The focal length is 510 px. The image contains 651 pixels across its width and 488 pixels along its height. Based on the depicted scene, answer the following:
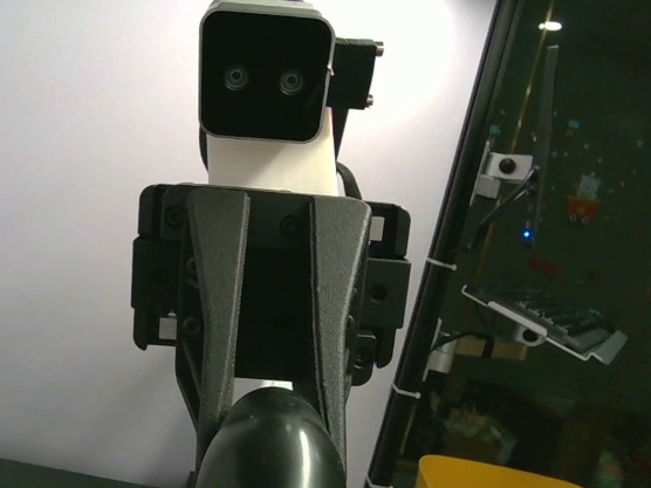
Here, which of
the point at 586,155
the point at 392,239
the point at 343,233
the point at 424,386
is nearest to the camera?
the point at 343,233

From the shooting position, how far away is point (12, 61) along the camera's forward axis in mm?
650

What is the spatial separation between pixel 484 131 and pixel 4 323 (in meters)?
0.749

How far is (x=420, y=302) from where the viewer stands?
31.11 inches

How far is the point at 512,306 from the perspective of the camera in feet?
2.342

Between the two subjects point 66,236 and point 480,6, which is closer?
point 66,236

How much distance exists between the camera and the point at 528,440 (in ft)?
9.327

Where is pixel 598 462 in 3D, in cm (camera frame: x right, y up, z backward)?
(145.5, -117.8, -291.3)

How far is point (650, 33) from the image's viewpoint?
261.7cm

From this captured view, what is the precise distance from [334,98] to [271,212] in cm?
4.5

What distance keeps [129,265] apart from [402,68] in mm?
486

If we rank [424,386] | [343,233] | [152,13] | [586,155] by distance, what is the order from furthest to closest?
[586,155] → [424,386] → [152,13] → [343,233]

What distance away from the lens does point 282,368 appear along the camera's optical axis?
0.177 metres

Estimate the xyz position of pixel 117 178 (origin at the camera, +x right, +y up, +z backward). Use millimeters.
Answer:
(-296, 93, -694)

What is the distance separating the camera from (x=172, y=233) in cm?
17.7

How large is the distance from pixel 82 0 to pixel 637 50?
2731mm

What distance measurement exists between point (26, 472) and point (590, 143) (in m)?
2.736

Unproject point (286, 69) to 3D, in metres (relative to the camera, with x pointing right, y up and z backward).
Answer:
(-0.013, 0.055, -0.160)

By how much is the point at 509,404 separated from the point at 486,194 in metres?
2.342

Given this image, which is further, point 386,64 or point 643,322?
point 643,322

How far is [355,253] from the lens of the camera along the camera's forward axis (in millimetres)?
148

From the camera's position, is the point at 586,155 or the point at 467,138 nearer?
the point at 467,138

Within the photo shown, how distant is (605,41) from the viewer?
102.01 inches
